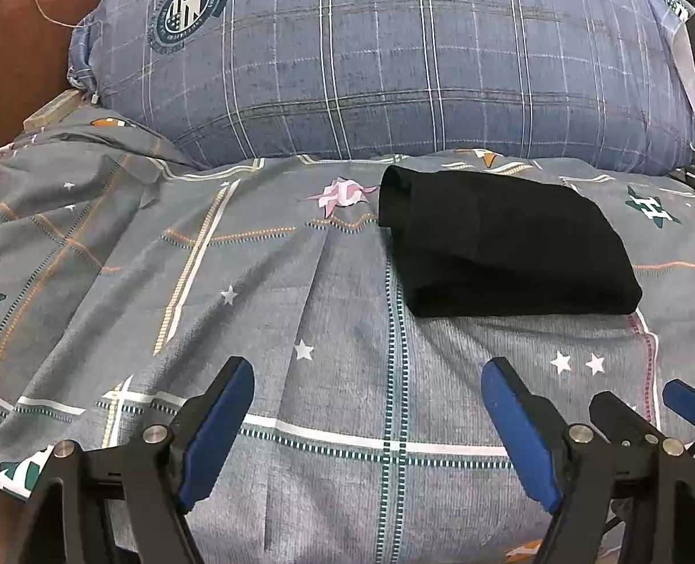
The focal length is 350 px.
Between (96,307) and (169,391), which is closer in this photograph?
(169,391)

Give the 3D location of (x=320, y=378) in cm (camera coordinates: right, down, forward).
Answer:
(-2.0, 6.9, 24.6)

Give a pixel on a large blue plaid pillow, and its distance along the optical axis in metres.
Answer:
(399, 37), 0.439 metres

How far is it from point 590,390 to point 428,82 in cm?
47.2

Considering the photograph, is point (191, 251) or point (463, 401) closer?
point (463, 401)

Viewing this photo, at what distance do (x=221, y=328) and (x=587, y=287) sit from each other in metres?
0.297

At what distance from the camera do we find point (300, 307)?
28.4 cm

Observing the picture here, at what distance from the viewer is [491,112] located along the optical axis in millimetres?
486

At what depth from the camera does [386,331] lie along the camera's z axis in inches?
10.52

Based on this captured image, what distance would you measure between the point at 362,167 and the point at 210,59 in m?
0.314

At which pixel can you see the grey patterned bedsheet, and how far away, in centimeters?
(153,283), 32.4 centimeters

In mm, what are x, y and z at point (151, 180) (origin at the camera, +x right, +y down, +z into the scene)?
(-298, -149, 457)

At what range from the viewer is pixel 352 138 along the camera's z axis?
0.523 metres

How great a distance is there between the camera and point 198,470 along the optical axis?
7.0 cm

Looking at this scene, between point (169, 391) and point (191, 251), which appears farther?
point (191, 251)

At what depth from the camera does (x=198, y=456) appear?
72mm

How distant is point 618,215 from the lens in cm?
34.9

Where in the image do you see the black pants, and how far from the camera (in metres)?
(502, 243), 0.238 metres

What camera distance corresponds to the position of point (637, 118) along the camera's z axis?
0.449 meters

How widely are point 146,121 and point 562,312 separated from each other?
2.161 ft
